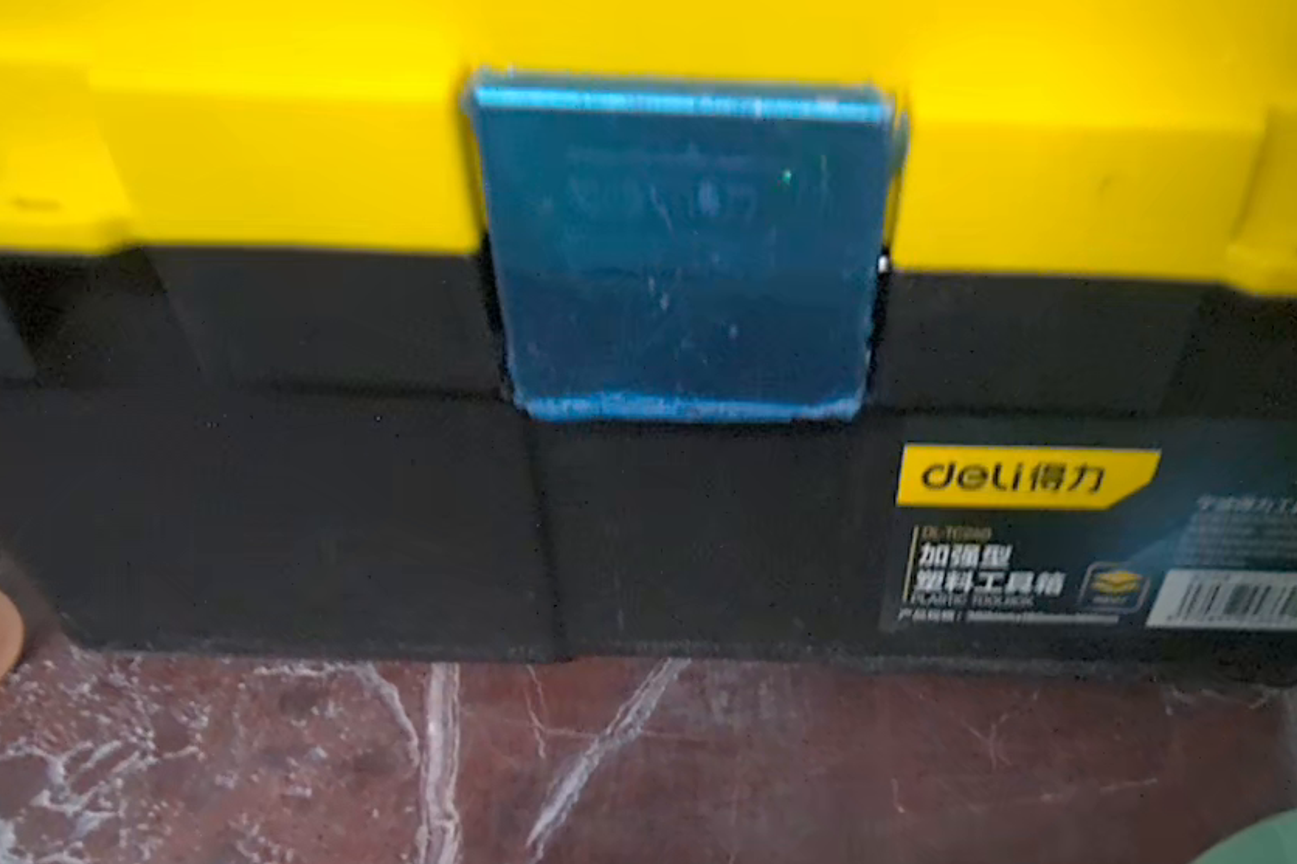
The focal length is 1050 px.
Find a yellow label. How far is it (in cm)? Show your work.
Position in the image: (1024, 475)
Edge pixels: (900, 475), (1152, 481)
Size in pixels = √((1152 − 900)² + (481 − 475)²) = 252 px
Actual size ≈ 5.4 cm
Distance = focal length × actual size / size in pixels = 1050 × 5.4 / 252 = 22.5 cm
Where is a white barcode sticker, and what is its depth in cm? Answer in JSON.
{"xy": [1243, 597], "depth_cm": 24.9}
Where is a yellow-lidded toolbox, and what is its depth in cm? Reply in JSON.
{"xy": [303, 458], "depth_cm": 21.4}
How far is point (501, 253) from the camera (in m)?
0.172
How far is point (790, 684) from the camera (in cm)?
27.9
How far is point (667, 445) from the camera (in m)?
0.214
